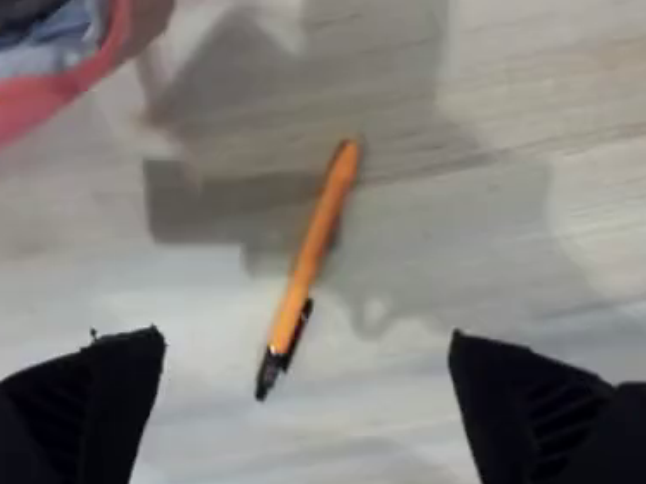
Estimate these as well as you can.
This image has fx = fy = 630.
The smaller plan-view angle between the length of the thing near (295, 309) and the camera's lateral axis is 72°.
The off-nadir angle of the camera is 23°.
